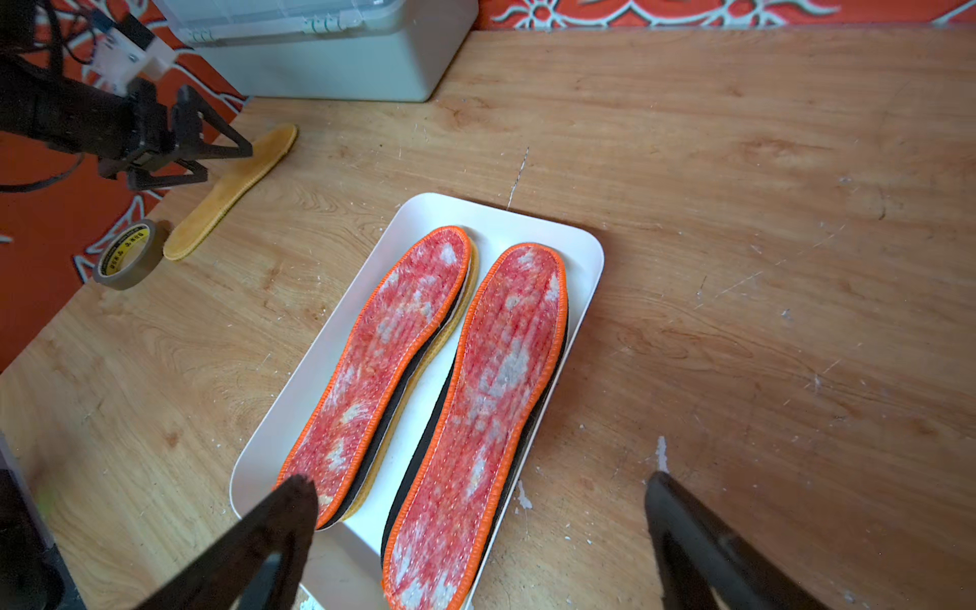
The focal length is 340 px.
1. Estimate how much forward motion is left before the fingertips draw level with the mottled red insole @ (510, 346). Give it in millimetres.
approximately 140 millimetres
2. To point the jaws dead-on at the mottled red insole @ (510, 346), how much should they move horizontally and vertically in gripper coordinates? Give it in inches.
right: 0.8 inches; down: 1.9 inches
